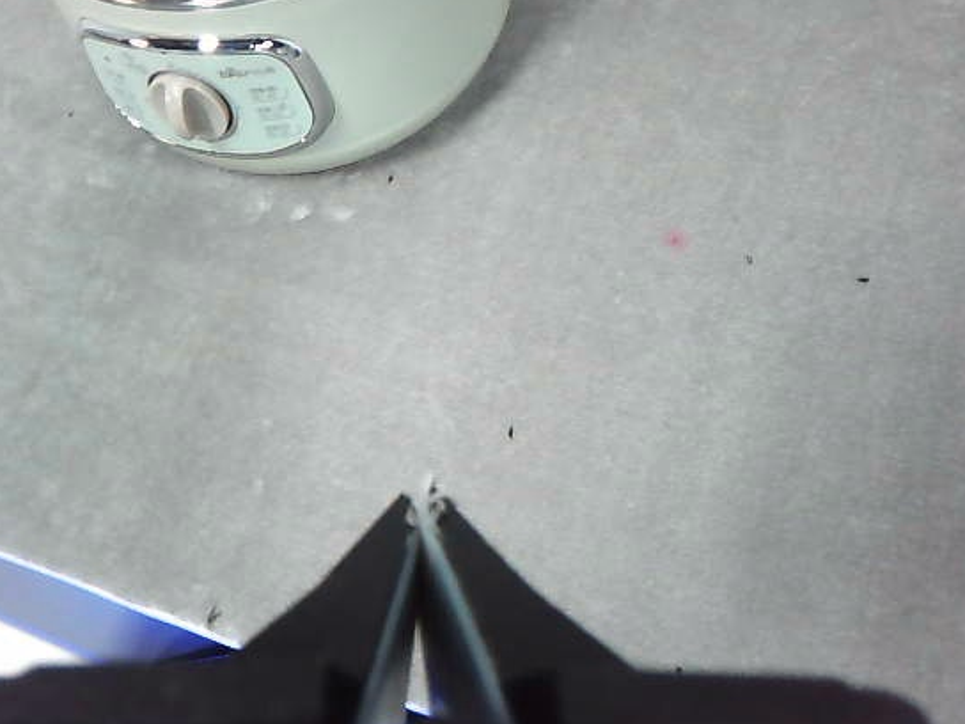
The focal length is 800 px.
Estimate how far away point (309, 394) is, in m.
0.406
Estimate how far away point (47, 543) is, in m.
0.393
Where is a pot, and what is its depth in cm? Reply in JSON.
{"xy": [364, 68], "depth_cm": 37.8}
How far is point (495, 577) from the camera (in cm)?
10.0
